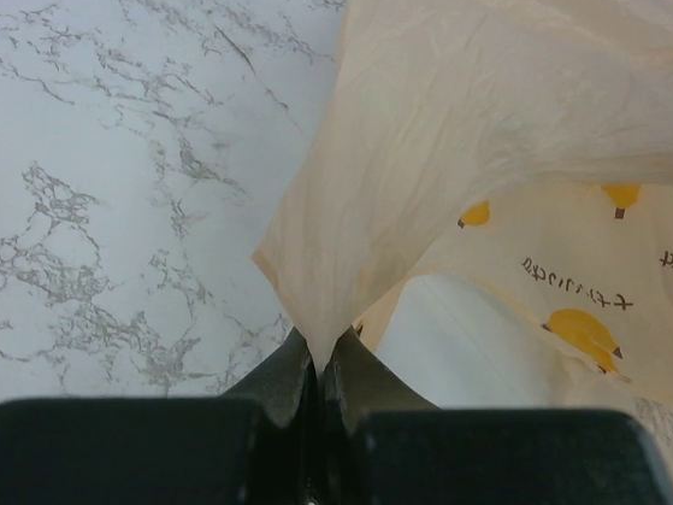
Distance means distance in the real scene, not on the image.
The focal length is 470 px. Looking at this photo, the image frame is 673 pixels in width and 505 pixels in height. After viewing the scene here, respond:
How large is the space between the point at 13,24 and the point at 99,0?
0.057 m

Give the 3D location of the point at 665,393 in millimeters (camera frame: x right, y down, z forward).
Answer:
(187, 80, 267)

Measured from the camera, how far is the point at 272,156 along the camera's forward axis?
11.90 inches

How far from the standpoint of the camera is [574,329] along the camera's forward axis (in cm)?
27.2

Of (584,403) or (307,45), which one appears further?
(307,45)

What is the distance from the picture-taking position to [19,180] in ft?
0.903

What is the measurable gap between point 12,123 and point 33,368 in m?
0.153

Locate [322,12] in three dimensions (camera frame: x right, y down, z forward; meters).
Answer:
(-0.011, -0.176, 0.346)

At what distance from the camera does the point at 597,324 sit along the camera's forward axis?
0.900ft

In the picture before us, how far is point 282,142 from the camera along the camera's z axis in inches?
12.07

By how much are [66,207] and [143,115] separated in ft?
0.249

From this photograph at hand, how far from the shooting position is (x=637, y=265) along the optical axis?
285mm

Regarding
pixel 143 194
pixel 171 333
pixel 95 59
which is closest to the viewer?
pixel 171 333

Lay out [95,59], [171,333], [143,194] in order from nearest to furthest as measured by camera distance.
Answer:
[171,333], [143,194], [95,59]

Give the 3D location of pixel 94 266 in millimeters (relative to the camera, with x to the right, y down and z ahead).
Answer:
(-138, 8, 265)

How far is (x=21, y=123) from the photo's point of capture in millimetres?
287

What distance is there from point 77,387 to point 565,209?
11.66 inches

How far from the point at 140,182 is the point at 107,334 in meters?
0.093

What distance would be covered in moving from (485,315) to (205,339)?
166mm

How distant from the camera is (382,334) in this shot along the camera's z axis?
0.886 ft

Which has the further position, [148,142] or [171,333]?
[148,142]

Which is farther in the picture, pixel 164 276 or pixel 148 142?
pixel 148 142

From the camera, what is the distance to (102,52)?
12.24 inches
